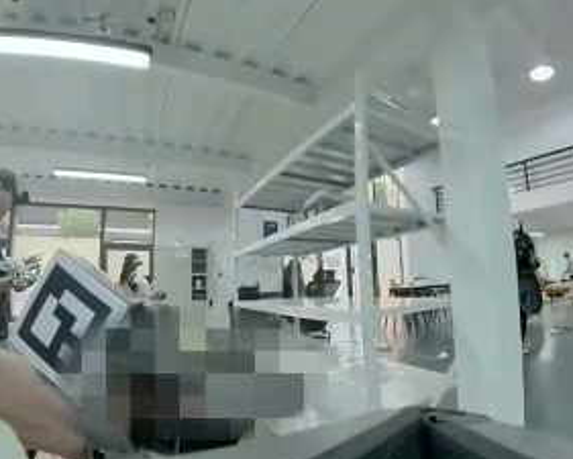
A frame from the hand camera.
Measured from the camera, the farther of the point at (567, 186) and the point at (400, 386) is the point at (567, 186).
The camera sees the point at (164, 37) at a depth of 7.5 feet.
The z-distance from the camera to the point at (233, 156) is 15.1 feet.
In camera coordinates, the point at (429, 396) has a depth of 3.8 feet.
